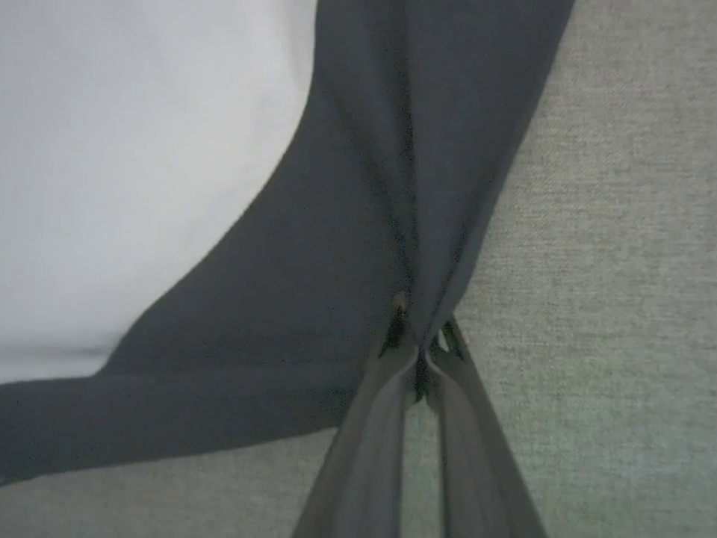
From where the picture was taken, the point at x=182, y=90 is about 12.1 centimetres away.
The camera is separated from the point at x=170, y=94 by 12.1 centimetres.
The estimated distance from the point at x=170, y=94 to the point at x=167, y=144 is 1.6 centimetres.
